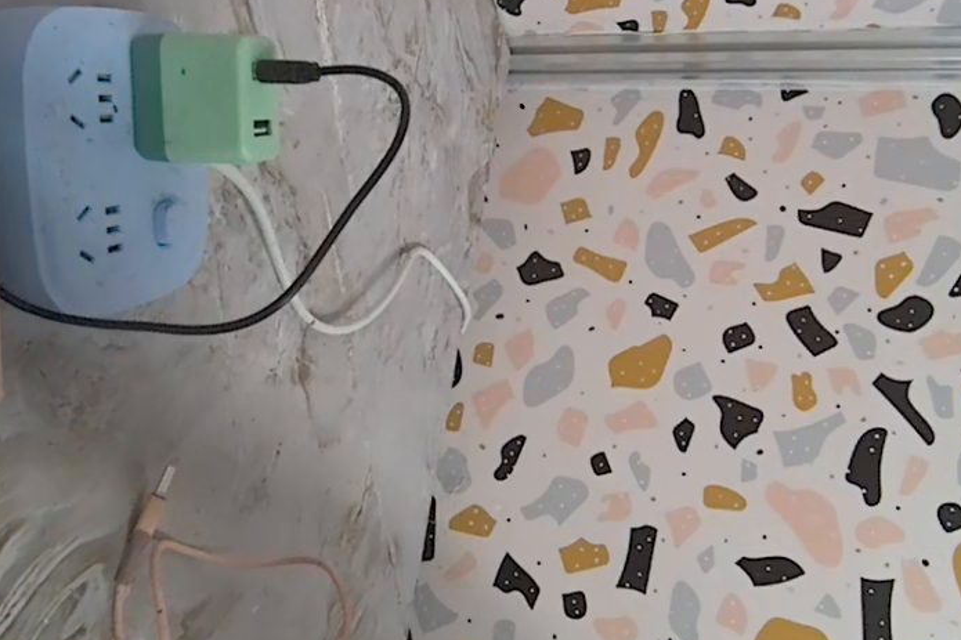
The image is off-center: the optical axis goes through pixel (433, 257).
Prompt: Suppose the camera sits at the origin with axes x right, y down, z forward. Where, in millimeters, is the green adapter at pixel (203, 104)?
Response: -74, -62, 315

